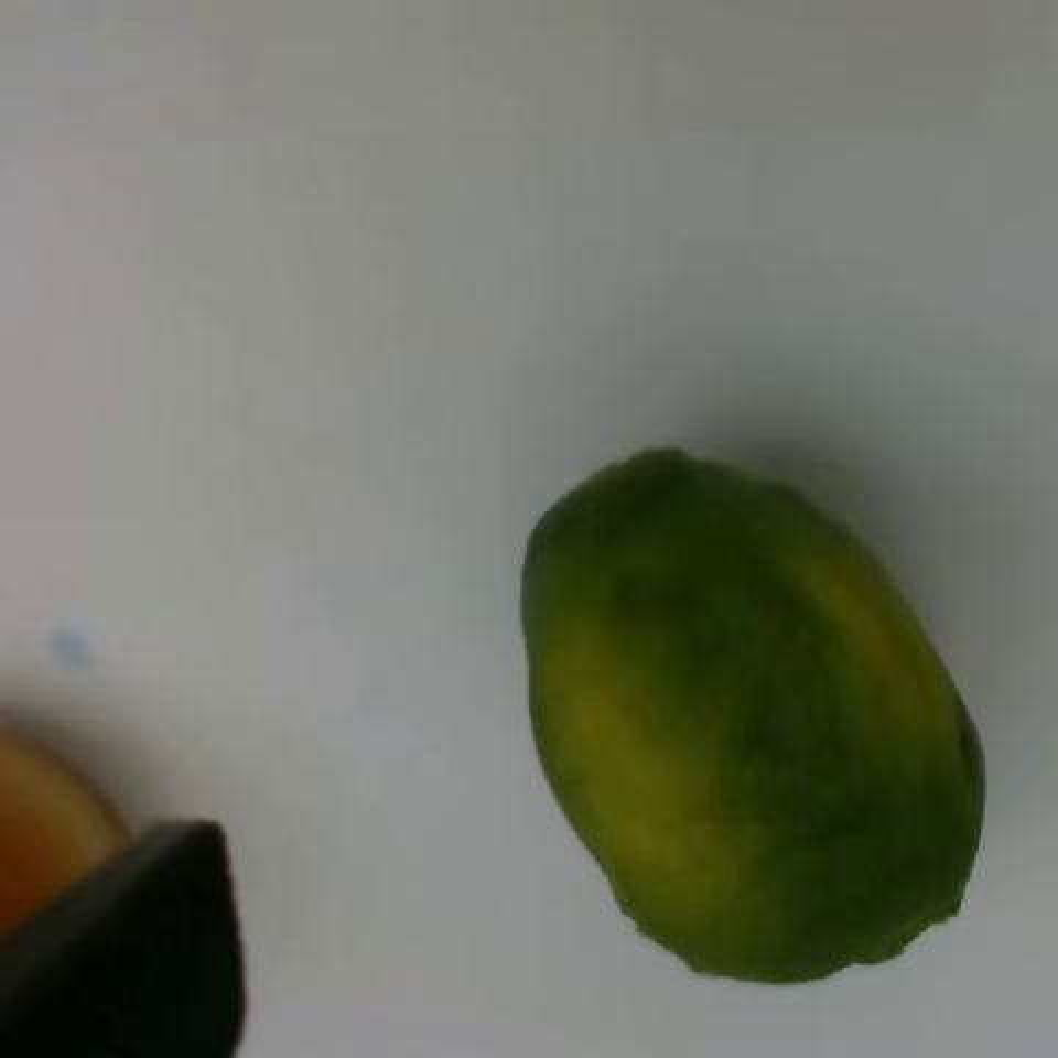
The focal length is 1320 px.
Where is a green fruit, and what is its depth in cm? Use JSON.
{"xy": [757, 737], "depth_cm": 18.8}
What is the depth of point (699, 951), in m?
0.195
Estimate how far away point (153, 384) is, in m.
0.236
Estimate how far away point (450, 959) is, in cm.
25.3
